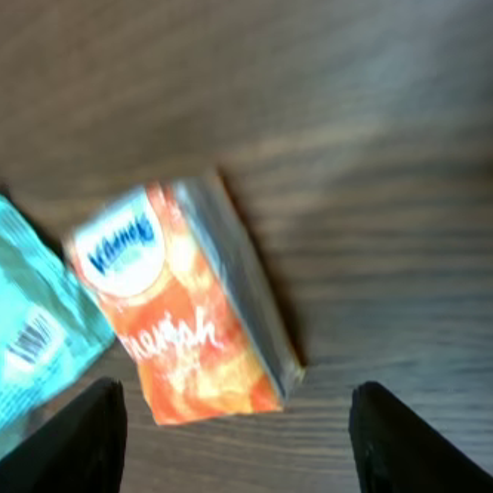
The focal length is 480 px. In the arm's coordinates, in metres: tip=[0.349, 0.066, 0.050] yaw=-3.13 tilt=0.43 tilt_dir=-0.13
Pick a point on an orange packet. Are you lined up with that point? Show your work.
Orange packet: at (163, 258)
Going straight down, the gripper lands at: (324, 279)
Offset right in the picture ≈ -0.043 m
Offset up in the picture ≈ 0.007 m
Picture right, in the arm's axes = (cos(yaw), sin(yaw)) = (cos(-3.13), sin(-3.13)) = (-1.000, -0.012)
Picture up, in the arm's axes = (-sin(yaw), cos(yaw)) = (0.012, -1.000)
Move = offset right × picture right + offset up × picture up = -0.043 × (-1.000, -0.012) + 0.007 × (0.012, -1.000) = (0.043, -0.006) m
New position = tip + move = (0.349, 0.066) + (0.043, -0.006) = (0.392, 0.060) m
Distance to move = √(0.043² + (-0.006)²) = 0.043 m
Lined up (within 0.02 m)? 0.043 ≥ 0.02, so no
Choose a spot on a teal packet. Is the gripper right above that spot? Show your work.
Teal packet: at (18, 333)
Going straight down, the gripper lands at: (324, 279)
Offset right in the picture ≈ -0.113 m
Offset up in the picture ≈ -0.039 m
Picture right, in the arm's axes = (cos(yaw), sin(yaw)) = (cos(-3.13), sin(-3.13)) = (-1.000, -0.012)
Picture up, in the arm's axes = (-sin(yaw), cos(yaw)) = (0.012, -1.000)
Move = offset right × picture right + offset up × picture up = -0.113 × (-1.000, -0.012) + (-0.039) × (0.012, -1.000) = (0.113, 0.040) m
New position = tip + move = (0.349, 0.066) + (0.113, 0.040) = (0.462, 0.106) m
Distance to move = √(0.113² + 0.040²) = 0.120 m
Lined up (within 0.02 m)? 0.120 ≥ 0.02, so no
